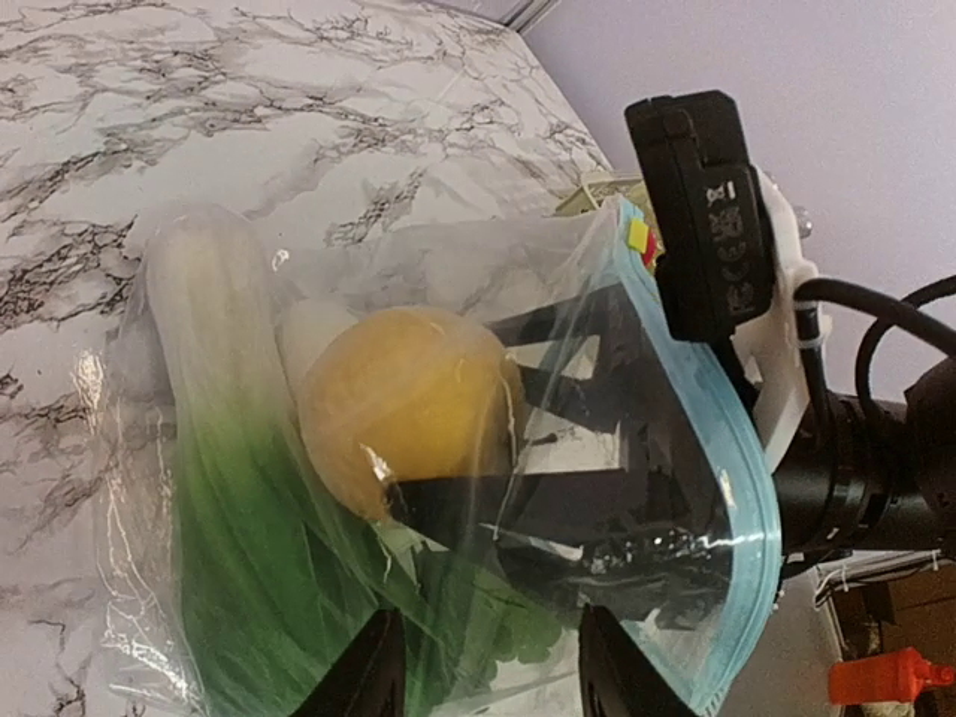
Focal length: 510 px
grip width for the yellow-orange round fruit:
71mm
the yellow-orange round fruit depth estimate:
139mm
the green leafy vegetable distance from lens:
155mm
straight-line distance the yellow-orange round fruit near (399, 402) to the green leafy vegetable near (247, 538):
79mm
